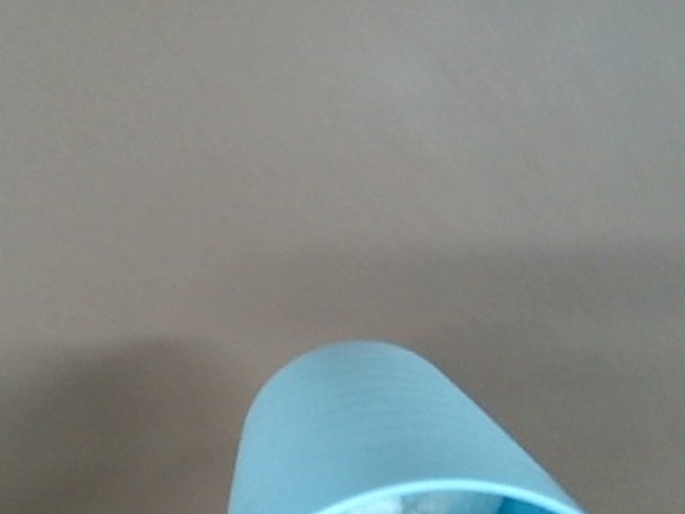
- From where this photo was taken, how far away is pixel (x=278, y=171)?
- 29.0 cm
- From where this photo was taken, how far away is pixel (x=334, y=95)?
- 29.3 cm
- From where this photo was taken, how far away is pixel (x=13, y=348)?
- 26.9 cm
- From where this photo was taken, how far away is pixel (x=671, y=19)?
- 32.6 cm
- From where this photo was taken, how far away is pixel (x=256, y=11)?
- 28.2 cm
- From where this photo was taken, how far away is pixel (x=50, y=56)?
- 26.5 cm
